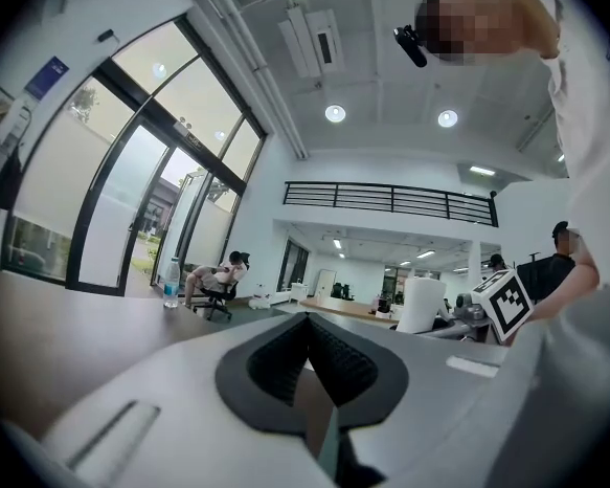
Relative to the camera, the point at (254,97) sits at a depth of 263 centimetres.
The point at (321,107) appears at a camera distance of 358 centimetres.
Comparing the point at (275,150) and the point at (329,156), the more distant object is the point at (329,156).
The range from the camera to the point at (218,219) is 294 centimetres.
Along the camera's viewing axis, the point at (330,126) is 411 centimetres out.
Looking through the camera, the point at (375,153) is about 405 centimetres away.
